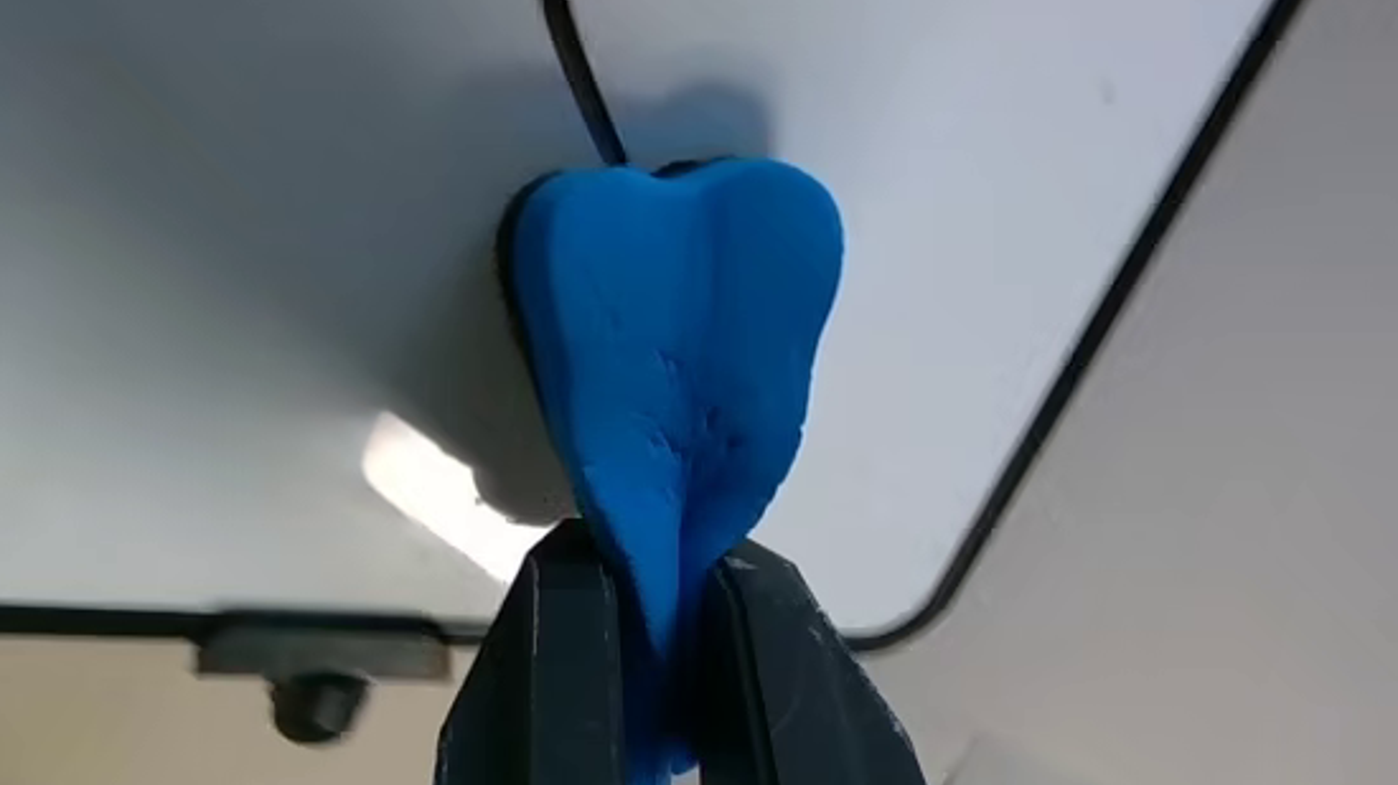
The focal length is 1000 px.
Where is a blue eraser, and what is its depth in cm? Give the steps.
Pixel: (672, 298)
Endpoints: (676, 176), (676, 771)
Size in the image = 771 - 176 = 595 px
True size: about 6.4 cm
Depth = focal length * true size / size in the image = 1000 * 6.4 / 595 = 10.8 cm
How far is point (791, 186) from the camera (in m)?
0.10
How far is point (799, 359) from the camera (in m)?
0.10
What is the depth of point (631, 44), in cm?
10.5
